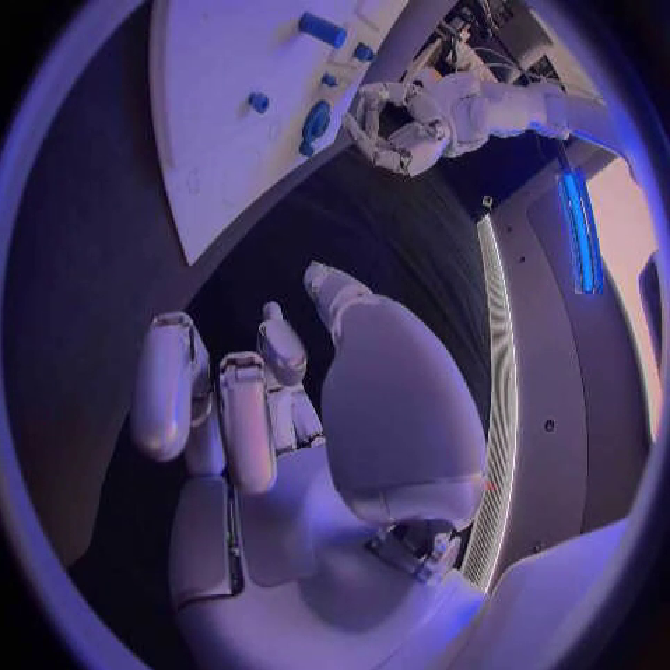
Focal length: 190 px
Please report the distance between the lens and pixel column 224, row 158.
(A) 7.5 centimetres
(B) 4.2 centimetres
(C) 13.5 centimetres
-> C
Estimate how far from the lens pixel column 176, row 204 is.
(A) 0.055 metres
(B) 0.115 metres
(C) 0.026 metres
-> B
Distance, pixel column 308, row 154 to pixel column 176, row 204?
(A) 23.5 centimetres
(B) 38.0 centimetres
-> A
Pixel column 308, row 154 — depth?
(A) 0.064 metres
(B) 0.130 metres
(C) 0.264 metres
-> C
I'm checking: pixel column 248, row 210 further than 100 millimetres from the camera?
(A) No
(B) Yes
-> B
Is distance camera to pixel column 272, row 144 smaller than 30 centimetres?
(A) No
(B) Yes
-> B
